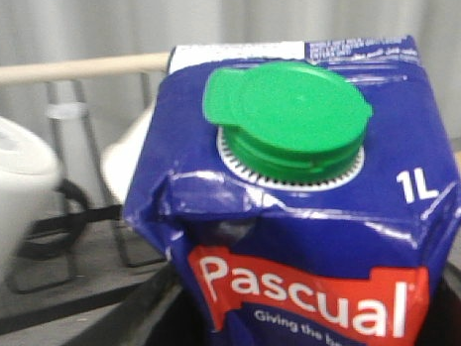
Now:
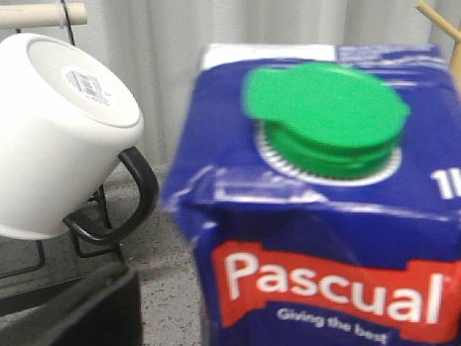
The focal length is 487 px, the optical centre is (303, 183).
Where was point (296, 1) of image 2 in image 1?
[377, 30]
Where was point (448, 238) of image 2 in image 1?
moved
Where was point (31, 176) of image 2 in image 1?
hidden
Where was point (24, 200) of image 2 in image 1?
hidden
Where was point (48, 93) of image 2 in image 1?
hidden
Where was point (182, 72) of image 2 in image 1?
hidden
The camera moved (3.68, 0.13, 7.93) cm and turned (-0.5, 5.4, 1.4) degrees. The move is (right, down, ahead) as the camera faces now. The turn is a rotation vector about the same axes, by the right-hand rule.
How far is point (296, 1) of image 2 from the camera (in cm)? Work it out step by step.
In image 1: (377, 30)
Lens distortion: small
Corrected for the turn = (377, 30) rotated by (0.5, -5.4, -1.4) degrees = (327, 26)
Shift in x = 327 - 296 = 31 px
Pixels from centre = 327 - 303 = 24 px
Depth = (focal length × move right - pixels from centre × move ahead) / shift = (487 × 3.68 - 24 × 7.93) / 31 = (1792.16 - 190.32) / 31 = 1601.84 / 31 = 51.7 cm
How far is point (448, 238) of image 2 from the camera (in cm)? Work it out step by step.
In image 1: it moved, so can't triangulate
Depth ≈ 8.1 cm
